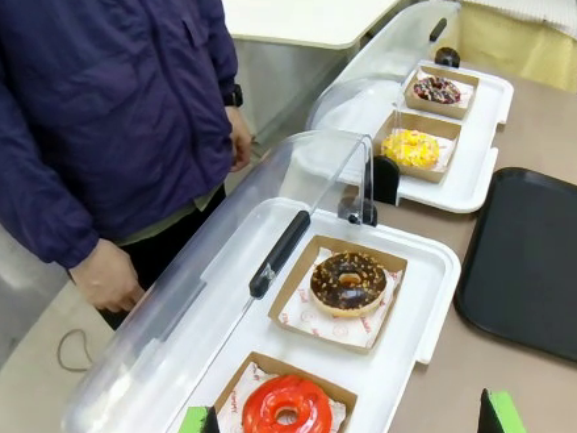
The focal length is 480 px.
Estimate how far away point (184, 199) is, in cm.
73.0
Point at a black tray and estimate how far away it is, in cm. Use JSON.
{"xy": [551, 273], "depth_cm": 61.2}
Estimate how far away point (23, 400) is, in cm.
144.3
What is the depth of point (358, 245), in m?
0.62
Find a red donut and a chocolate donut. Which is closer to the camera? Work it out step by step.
Red donut: at (296, 396), depth: about 47.2 cm
Chocolate donut: at (348, 282), depth: about 58.3 cm
Depths: 47.2 < 58.3
Closer: red donut
